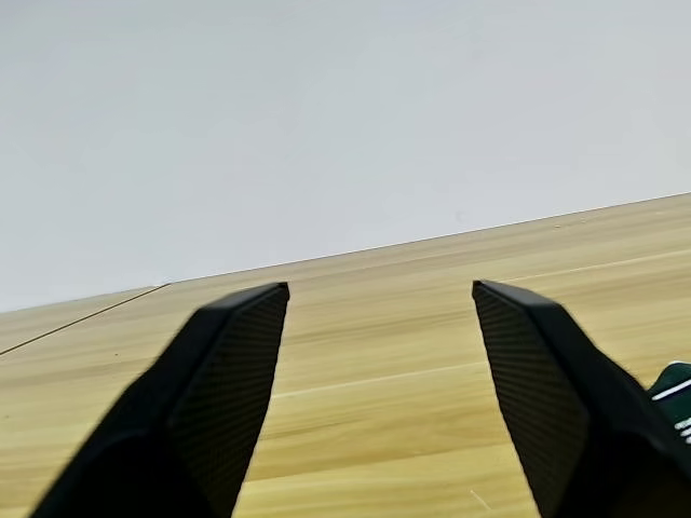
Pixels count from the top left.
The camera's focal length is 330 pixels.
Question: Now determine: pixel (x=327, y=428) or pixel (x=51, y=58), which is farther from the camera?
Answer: Probably pixel (x=51, y=58).

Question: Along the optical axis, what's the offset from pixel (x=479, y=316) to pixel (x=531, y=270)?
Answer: It's 34.2 cm farther away.

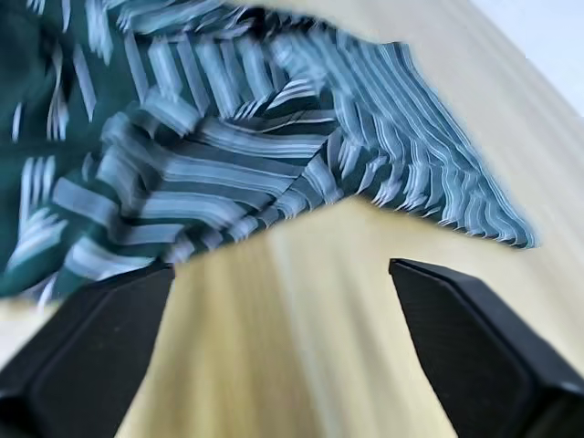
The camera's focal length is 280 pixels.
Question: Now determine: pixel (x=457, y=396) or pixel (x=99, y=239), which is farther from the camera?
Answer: Probably pixel (x=99, y=239).

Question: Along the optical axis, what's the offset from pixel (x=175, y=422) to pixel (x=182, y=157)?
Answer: It's 5.5 cm farther away.

